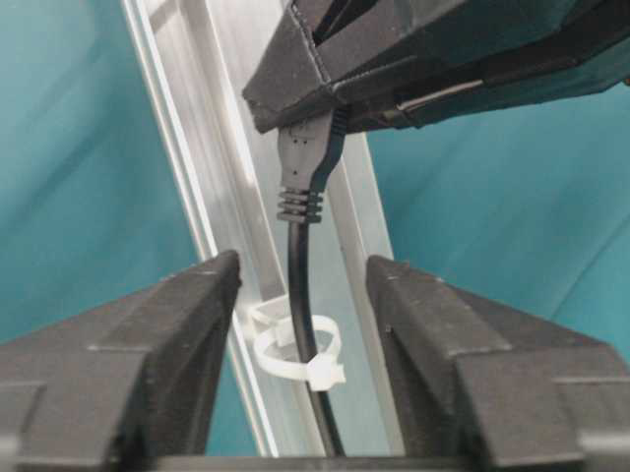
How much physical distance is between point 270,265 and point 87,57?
0.284ft

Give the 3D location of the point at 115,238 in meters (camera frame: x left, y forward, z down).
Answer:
(0.064, 0.210, -0.002)

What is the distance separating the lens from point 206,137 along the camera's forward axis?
0.633ft

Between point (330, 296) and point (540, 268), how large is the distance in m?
0.112

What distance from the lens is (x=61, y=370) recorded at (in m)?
0.078

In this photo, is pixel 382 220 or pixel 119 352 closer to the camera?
pixel 119 352

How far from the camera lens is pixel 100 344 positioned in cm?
8.6

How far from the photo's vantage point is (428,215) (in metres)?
0.254

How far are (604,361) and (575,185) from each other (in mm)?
218

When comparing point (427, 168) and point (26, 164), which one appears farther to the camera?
point (427, 168)

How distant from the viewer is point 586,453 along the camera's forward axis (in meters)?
0.068

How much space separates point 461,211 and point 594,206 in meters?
0.071

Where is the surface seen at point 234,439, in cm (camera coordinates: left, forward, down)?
(2.8, 23.5, 7.1)

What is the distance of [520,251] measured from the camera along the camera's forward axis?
10.75 inches

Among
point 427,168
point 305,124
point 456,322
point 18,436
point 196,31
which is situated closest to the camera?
point 18,436

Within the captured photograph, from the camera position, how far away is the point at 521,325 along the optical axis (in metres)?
0.094

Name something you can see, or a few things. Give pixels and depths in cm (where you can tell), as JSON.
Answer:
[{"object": "USB cable", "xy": [300, 285]}, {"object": "grooved silver rail", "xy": [186, 148], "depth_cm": 19.1}, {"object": "translucent white ring", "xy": [295, 355]}]

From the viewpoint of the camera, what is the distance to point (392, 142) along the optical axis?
244 mm
